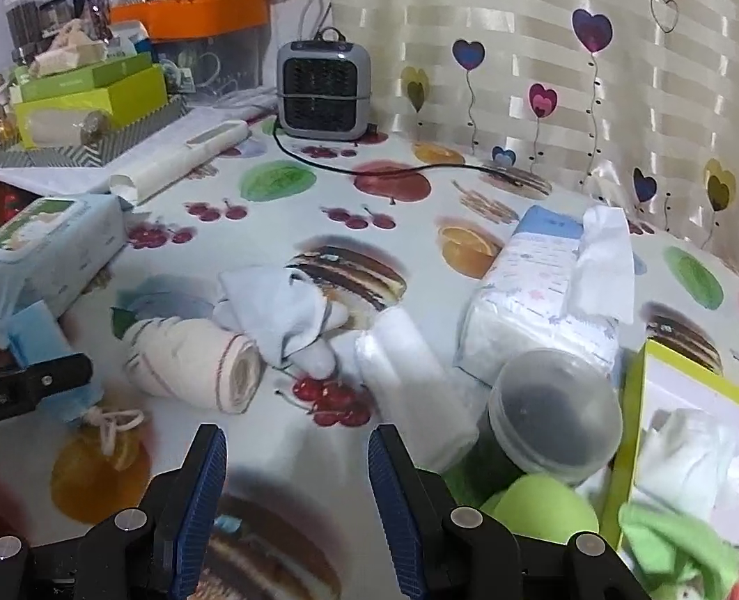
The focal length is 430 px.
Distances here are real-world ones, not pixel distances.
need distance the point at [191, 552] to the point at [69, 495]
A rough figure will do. 17cm
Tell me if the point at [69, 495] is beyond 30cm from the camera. no
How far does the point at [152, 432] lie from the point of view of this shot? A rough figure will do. 21cm
